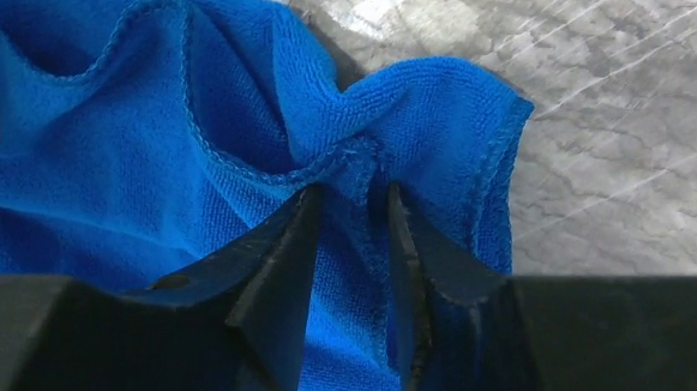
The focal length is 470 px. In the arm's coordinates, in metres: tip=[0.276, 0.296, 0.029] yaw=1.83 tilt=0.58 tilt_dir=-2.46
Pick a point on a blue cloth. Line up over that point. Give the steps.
Blue cloth: pixel (164, 110)
Spot straight below the gripper: (351, 197)
Offset right in the picture: about -0.071 m
Offset up in the picture: about 0.022 m
Picture right, in the arm's axes = (cos(yaw), sin(yaw)) = (cos(1.83), sin(1.83)) = (-0.256, 0.967)
Picture up, in the arm's axes = (-sin(yaw), cos(yaw)) = (-0.967, -0.256)
Move = offset right * picture right + offset up * picture up = -0.071 * (-0.256, 0.967) + 0.022 * (-0.967, -0.256) = (-0.003, -0.074) m
New position = tip + move = (0.276, 0.296) + (-0.003, -0.074) = (0.273, 0.222) m
Distance to move = sqrt((-0.003)^2 + (-0.074)^2) = 0.074 m
Lined up already (within 0.02 m)? 0.074 >= 0.02, so no
